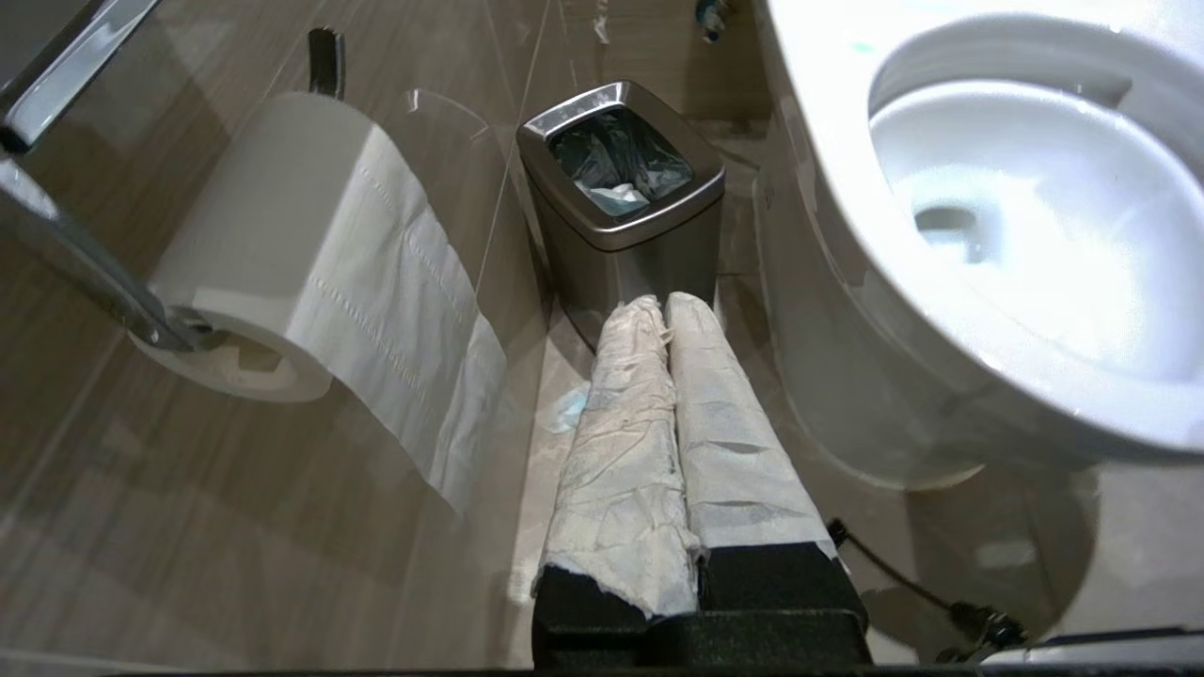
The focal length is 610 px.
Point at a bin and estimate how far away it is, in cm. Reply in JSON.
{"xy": [625, 170], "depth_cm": 81.6}
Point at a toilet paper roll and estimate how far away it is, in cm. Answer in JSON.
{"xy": [311, 261], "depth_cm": 20.7}
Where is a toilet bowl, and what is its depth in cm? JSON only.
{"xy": [980, 196], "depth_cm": 64.7}
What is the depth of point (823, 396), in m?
0.746
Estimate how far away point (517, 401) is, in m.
0.772
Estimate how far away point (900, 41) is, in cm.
53.8
